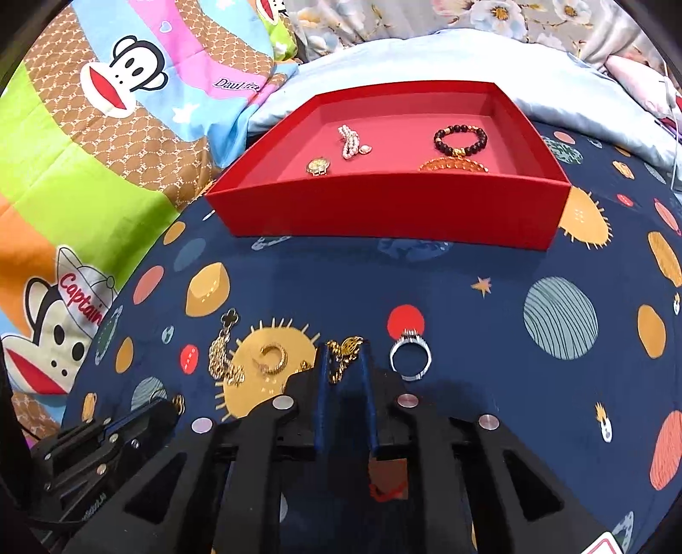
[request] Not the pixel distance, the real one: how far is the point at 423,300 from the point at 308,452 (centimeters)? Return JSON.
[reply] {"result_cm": 10}
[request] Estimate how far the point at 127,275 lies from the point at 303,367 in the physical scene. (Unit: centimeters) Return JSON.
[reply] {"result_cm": 29}
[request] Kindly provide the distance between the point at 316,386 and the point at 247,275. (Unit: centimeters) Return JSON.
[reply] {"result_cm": 12}
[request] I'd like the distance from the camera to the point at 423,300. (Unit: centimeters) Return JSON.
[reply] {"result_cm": 13}
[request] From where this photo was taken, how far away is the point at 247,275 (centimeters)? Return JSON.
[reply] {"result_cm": 18}
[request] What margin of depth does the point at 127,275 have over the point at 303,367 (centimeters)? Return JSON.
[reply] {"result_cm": 12}
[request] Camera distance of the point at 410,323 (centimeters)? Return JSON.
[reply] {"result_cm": 13}
